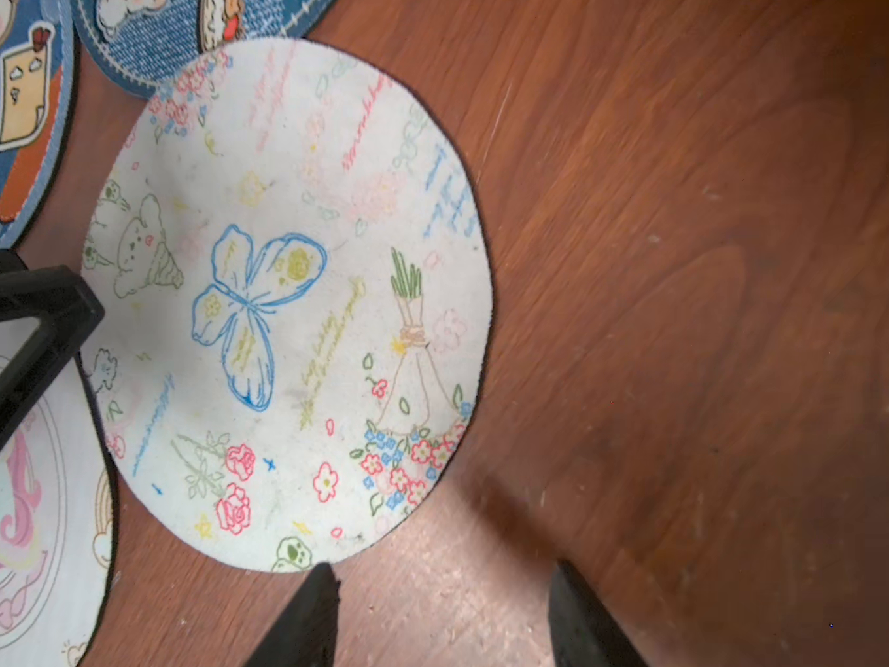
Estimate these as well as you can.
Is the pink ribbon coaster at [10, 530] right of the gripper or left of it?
left
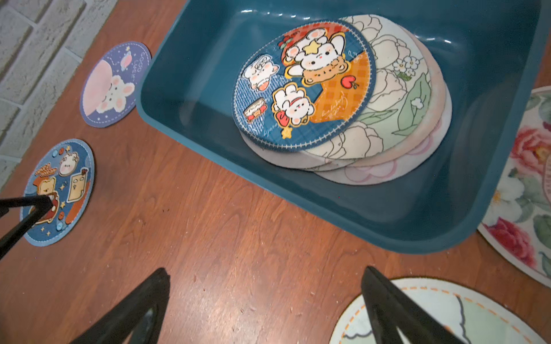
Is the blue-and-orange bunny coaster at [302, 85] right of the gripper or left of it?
right
